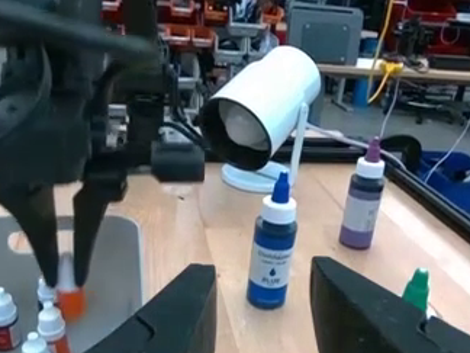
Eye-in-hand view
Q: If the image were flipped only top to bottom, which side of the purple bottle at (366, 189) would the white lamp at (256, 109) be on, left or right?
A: left
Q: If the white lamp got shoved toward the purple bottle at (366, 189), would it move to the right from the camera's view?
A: yes
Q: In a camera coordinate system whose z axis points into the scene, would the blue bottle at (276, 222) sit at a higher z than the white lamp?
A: no
